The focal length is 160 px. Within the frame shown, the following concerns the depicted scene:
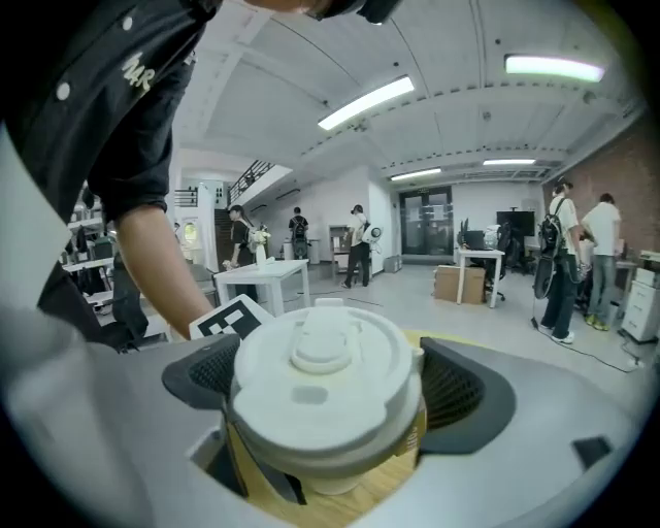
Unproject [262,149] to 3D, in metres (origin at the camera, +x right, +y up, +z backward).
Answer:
(-1.285, 2.211, -2.555)

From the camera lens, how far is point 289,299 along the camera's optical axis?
8.948 ft

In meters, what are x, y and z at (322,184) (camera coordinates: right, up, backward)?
(-0.166, 2.294, -4.355)

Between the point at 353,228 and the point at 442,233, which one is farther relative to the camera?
the point at 442,233

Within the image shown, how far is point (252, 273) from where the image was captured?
1.191m

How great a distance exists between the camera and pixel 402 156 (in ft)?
10.263

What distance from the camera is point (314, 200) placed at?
4.635m

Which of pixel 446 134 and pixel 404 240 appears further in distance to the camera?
pixel 404 240

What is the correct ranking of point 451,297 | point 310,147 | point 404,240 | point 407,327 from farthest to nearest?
point 404,240, point 310,147, point 451,297, point 407,327

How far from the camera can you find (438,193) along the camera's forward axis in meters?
4.425

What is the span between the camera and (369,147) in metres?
2.862

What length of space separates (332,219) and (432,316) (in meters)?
3.424

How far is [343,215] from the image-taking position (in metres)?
4.084

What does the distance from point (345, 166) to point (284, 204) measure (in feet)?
8.946

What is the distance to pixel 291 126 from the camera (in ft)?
6.873

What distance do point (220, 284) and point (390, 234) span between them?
4615 mm

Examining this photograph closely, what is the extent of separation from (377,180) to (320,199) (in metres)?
1.749

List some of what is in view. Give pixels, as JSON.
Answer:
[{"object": "white lid", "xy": [322, 355]}]
